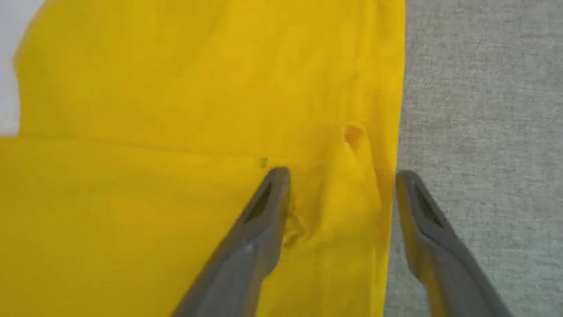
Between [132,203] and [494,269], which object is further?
[132,203]

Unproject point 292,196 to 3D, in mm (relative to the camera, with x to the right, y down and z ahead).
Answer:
(4, 13, 110)

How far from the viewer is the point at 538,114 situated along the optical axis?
0.334ft

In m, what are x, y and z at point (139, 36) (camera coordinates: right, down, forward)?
(-0.052, -0.045, 0.131)

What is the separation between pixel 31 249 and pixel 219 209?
65mm

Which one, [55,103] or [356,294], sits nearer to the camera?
[356,294]

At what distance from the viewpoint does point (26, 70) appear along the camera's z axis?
0.447 ft

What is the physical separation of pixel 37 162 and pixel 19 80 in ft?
0.115

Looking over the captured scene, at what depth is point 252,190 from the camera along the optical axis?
0.370ft

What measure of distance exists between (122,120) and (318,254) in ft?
0.272

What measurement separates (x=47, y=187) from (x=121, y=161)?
0.027 meters

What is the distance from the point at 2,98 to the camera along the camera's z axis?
0.137 metres

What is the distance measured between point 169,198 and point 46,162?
1.83 inches

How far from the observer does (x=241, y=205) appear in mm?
113

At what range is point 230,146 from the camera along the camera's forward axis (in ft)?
0.389

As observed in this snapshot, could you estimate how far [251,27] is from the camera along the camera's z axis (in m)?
0.124

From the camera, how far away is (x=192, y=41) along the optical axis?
4.98 inches

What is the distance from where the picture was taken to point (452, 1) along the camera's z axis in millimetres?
114

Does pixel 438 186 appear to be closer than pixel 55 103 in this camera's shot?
Yes

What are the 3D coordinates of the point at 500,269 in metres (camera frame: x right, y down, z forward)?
(0.069, 0.035, 0.097)

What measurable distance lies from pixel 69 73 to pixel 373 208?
4.72 inches
